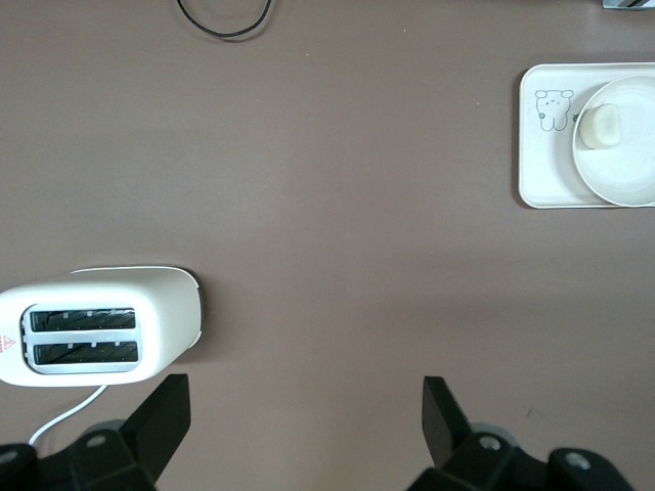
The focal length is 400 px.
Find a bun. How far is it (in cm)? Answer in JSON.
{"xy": [599, 125], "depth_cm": 58.2}
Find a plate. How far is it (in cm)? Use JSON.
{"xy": [626, 172], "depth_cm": 63.0}
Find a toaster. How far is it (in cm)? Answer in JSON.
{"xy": [164, 322], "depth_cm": 50.7}
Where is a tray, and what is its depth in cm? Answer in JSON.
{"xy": [537, 174], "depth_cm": 62.9}
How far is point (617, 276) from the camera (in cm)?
64.4
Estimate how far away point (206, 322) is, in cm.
64.3
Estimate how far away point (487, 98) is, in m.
0.623
